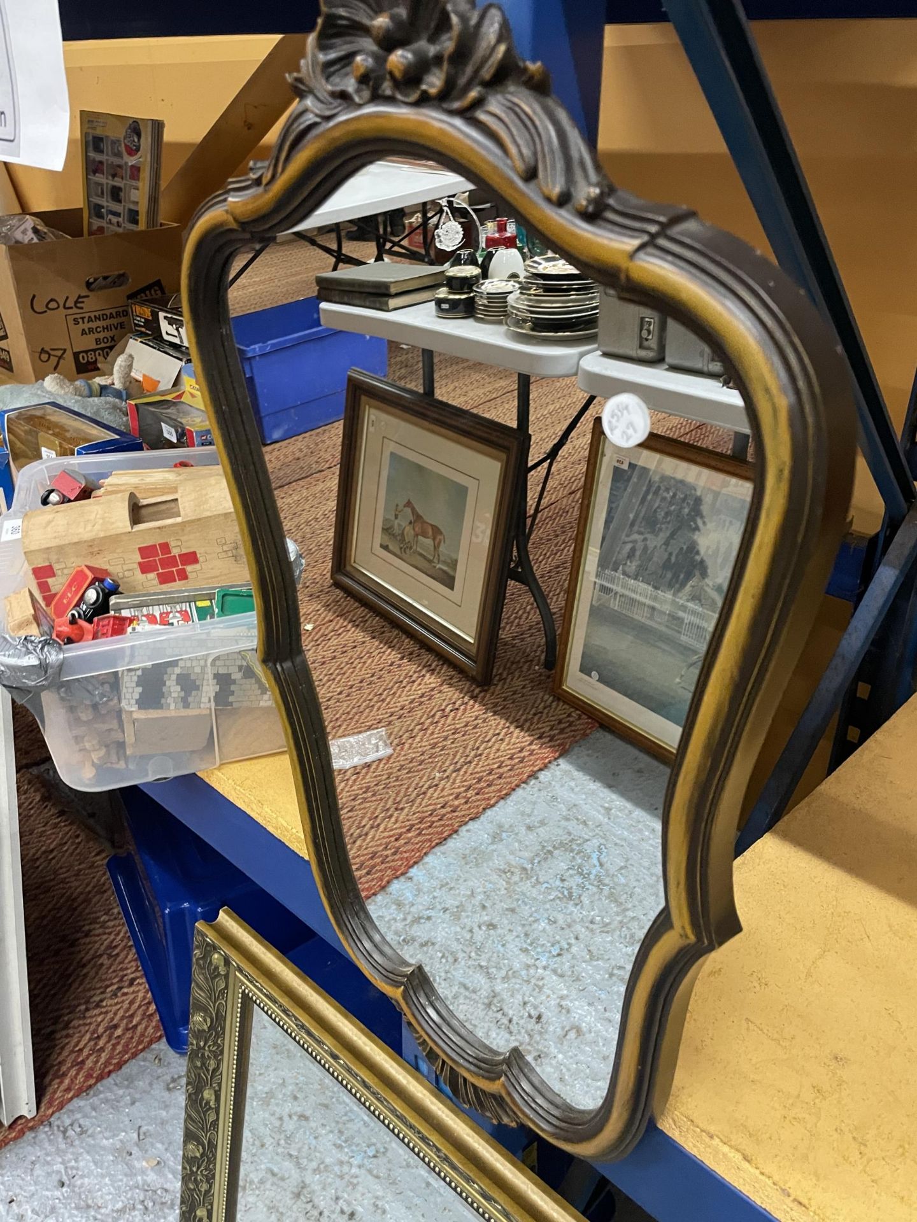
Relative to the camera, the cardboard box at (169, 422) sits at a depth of 245 cm.
